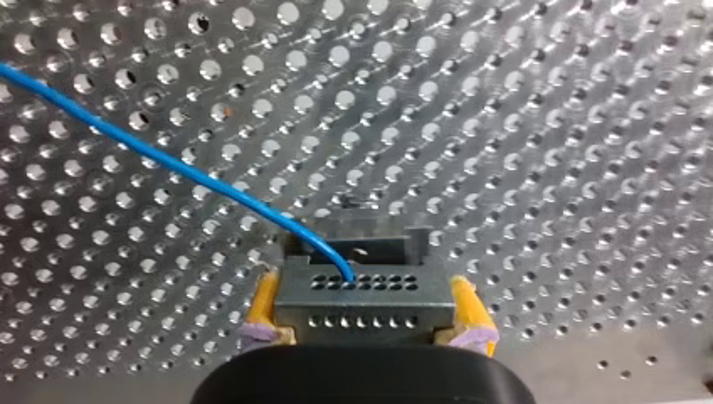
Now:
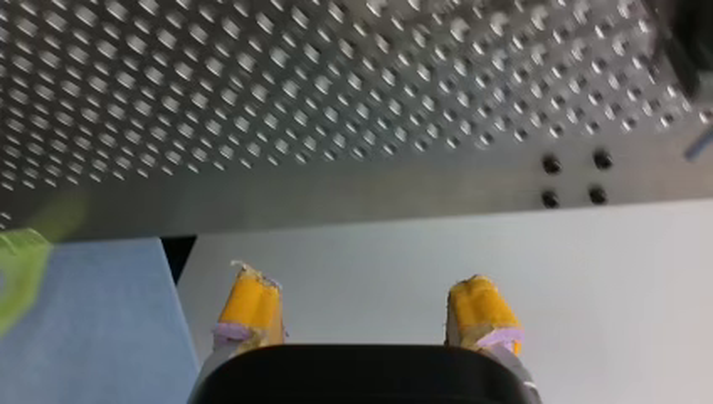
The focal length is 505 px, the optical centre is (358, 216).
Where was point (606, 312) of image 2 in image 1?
out of view
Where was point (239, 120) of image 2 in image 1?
[0, 331]
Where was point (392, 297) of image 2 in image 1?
out of view
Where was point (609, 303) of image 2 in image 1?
out of view
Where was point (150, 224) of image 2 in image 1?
out of view
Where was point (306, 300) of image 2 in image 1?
out of view
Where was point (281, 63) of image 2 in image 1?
[42, 276]
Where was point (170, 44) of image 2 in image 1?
out of view
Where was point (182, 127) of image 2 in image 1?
out of view
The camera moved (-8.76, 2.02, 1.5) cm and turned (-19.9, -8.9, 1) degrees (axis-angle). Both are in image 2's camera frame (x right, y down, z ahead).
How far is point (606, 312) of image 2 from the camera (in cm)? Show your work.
In image 1: out of view, so can't triangulate
Depth ≈ 74.6 cm
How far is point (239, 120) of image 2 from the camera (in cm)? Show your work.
In image 1: (0, 331)
Lens distortion: small
Corrected for the turn = (0, 331) rotated by (19.9, 8.9, -1) degrees = (113, 156)
Parallax in x = 113 - 239 = -126 px
Pixels from centre = 113 - 358 = -245 px
Depth = (focal length * move right - pixels from centre * move ahead) / parallax = (505 * (-8.76) - (-245) * 1.5) / (-126) = (-4423.8 - (-367.5)) / (-126) = -4056.3 / (-126) = 32.2 cm
